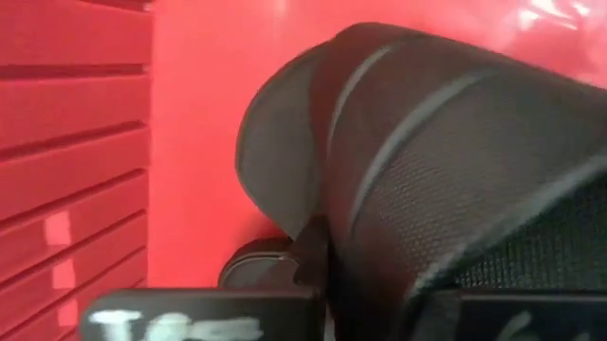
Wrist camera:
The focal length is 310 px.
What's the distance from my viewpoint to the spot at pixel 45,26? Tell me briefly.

Approximately 12.1 centimeters.

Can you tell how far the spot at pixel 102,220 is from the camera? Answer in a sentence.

The camera is 18.0 centimeters from the spot at pixel 102,220.

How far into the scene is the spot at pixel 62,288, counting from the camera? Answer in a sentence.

Its depth is about 17.1 centimeters.

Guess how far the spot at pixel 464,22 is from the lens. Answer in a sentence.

It's 12.6 centimeters away.

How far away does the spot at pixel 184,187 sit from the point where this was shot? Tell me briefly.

Maybe 19.9 centimeters.

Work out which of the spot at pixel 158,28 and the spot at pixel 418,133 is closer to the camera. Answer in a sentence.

The spot at pixel 418,133 is closest.

